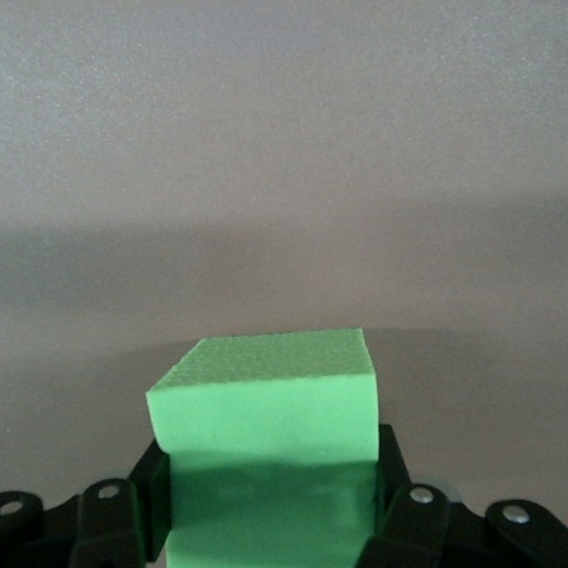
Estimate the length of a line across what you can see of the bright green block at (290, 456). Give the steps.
Physical span ≈ 5.3 cm
Edges: (172, 463), (377, 451)
Apparent span = √((377 - 172)² + (463 - 451)²) = 205 px
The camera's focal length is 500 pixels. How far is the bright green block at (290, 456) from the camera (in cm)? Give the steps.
Distance from the camera = focal length × physical span / apparent span = 500 × 5.3 / 205 = 12.9 cm
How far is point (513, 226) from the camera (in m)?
0.170
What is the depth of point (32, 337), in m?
0.182
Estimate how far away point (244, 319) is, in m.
0.180
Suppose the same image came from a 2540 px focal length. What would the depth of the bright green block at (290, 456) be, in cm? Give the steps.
Distance from the camera = focal length × physical span / apparent span = 2540 × 5.3 / 205 = 65.7 cm
